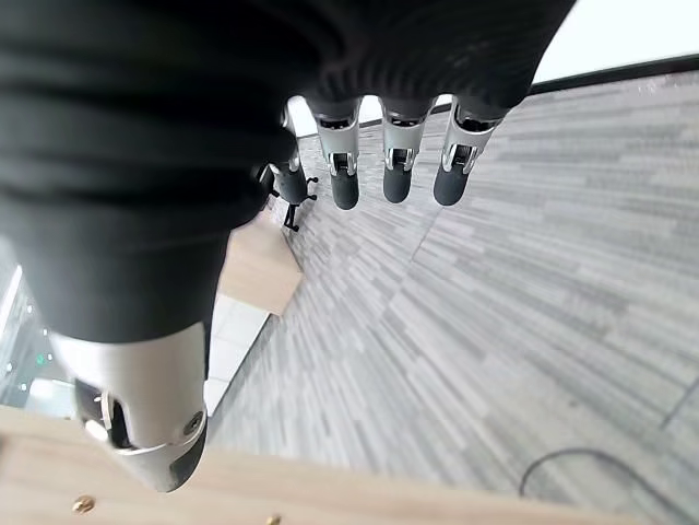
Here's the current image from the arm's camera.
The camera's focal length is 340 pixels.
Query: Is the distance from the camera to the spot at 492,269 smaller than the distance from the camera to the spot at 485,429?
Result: No.
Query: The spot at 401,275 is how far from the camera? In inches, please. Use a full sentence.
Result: The spot at 401,275 lies at roughly 54.2 inches from the camera.
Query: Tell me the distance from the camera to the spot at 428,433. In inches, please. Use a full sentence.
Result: The camera's distance to the spot at 428,433 comes out to 36.9 inches.
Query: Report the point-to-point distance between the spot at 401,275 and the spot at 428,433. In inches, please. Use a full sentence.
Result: The spot at 428,433 lies at a distance from the spot at 401,275 of about 24.5 inches.
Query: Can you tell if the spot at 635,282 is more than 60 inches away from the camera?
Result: No.
